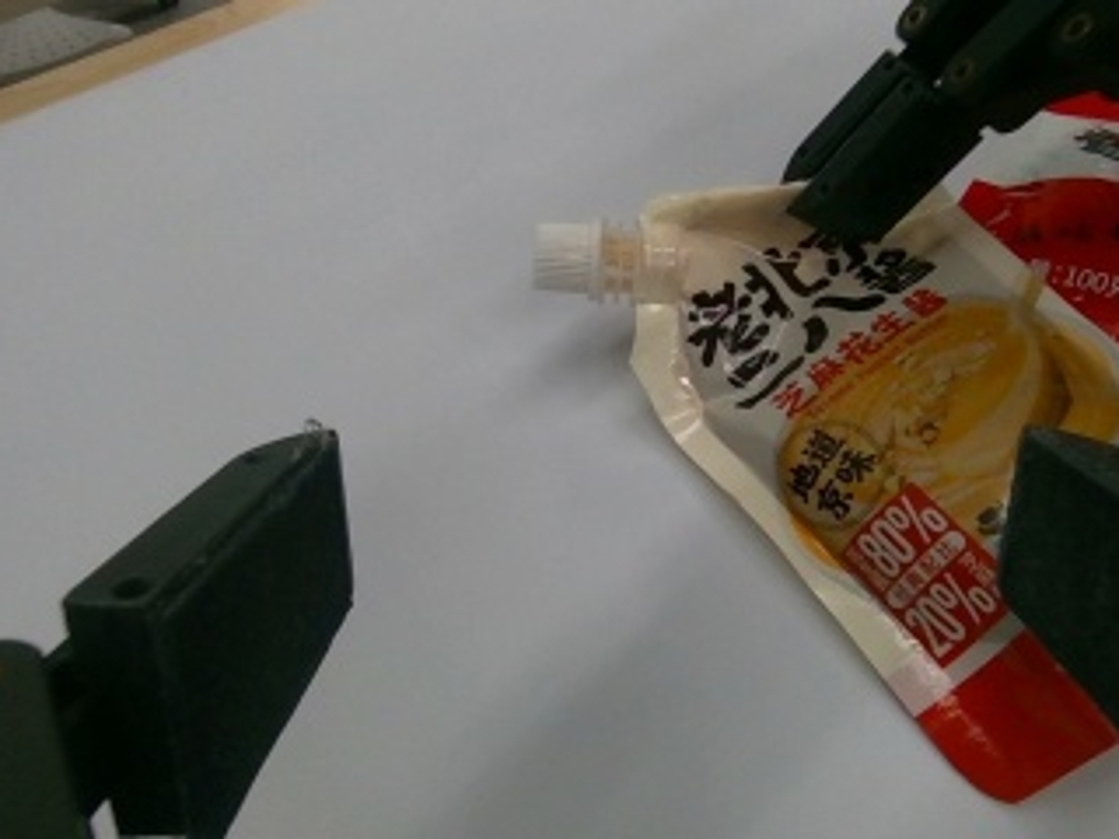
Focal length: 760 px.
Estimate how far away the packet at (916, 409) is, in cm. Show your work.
Actual size ~ 9.1 cm
Edges: (769, 537), (1052, 292)
Size in the image = sqrt((1052 - 769)**2 + (537 - 292)**2) = 374 px
Distance from the camera = focal length * actual size / size in the image = 760 * 9.1 / 374 = 18.5 cm
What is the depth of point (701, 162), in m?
0.26
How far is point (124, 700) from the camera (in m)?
0.06
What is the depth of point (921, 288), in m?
0.19
